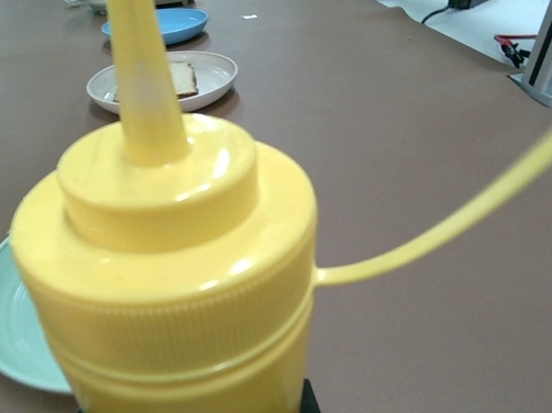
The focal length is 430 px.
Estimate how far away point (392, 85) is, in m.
0.551
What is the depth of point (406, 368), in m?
0.237
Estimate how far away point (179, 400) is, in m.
0.080
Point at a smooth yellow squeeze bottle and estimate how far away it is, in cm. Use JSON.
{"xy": [164, 243], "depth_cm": 7.1}
